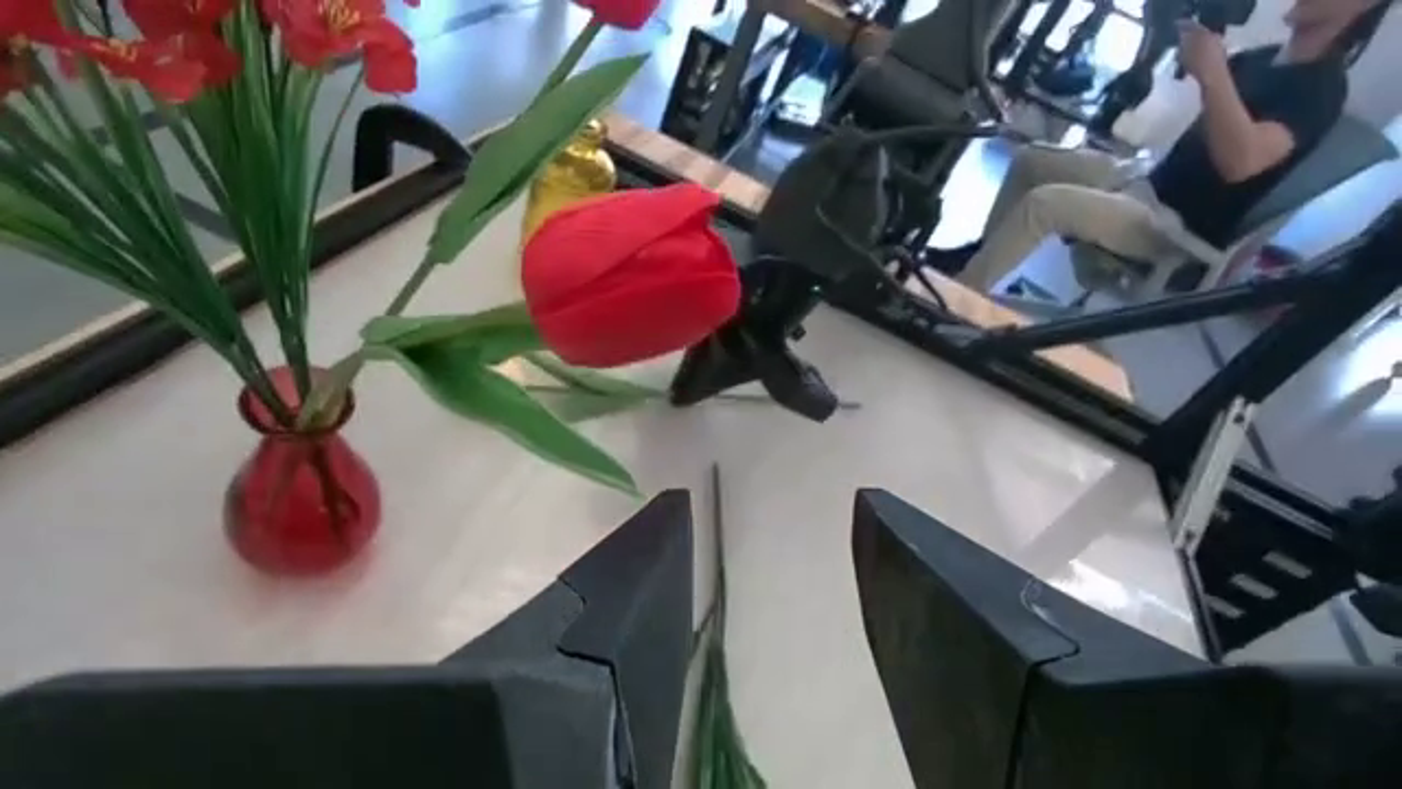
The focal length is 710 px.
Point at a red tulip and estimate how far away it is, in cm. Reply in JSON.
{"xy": [636, 277], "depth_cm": 13.6}
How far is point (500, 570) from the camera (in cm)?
39.5
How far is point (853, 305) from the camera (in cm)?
73.4
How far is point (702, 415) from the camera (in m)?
0.543
